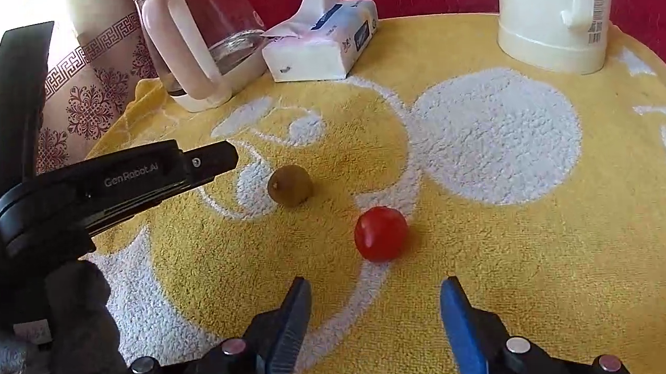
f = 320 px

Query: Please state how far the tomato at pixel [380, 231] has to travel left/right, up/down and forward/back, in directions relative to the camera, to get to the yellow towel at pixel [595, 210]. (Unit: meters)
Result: Right by 0.128 meters / up by 0.010 meters / forward by 0.000 meters.
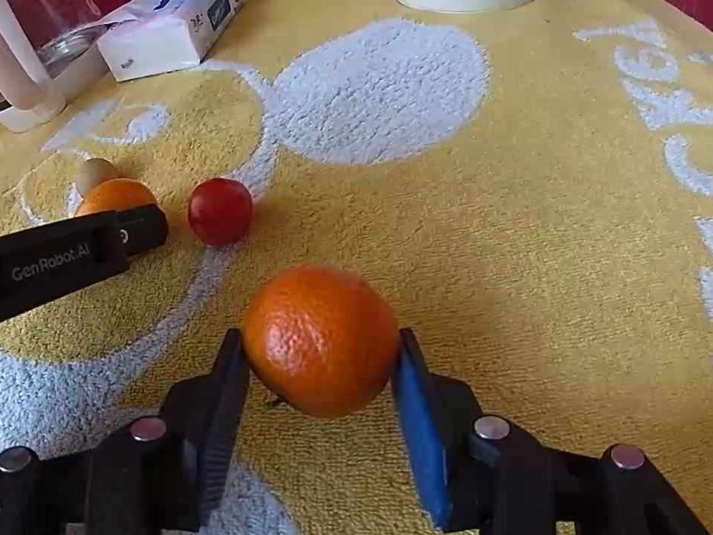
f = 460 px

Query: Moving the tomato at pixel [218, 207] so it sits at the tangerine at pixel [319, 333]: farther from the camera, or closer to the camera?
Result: Closer.
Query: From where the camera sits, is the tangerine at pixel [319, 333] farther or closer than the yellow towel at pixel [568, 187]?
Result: Closer.
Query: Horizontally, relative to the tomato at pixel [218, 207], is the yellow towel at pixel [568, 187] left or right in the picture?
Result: Right.
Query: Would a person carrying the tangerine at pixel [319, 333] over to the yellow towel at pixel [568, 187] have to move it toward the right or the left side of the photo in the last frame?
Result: Right.
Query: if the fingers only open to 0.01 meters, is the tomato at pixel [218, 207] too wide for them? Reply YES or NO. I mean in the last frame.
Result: YES.
